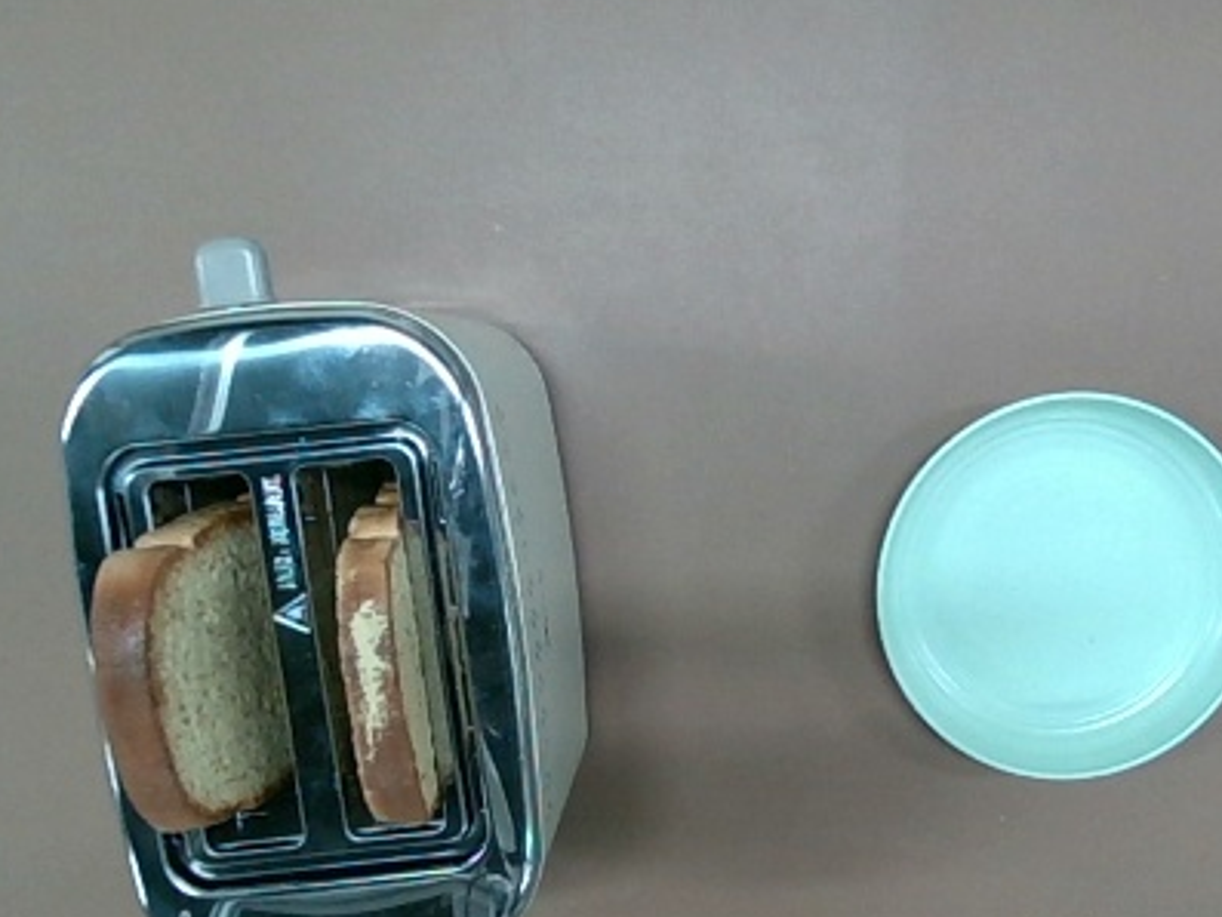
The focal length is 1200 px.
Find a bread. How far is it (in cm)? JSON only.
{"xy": [183, 638], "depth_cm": 39.7}
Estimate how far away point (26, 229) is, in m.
0.58
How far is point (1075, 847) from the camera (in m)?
0.64
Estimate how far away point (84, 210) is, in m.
0.58
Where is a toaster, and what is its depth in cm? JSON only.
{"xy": [293, 407], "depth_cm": 41.1}
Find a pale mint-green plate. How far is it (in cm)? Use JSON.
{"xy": [1072, 567], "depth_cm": 61.4}
